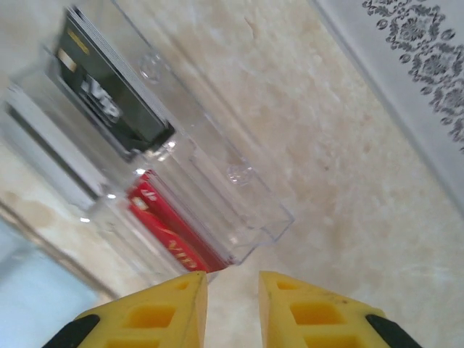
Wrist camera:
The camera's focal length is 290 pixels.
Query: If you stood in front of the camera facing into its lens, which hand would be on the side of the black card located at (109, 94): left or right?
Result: Right
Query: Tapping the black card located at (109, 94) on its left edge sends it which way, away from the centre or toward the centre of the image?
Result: Toward the centre
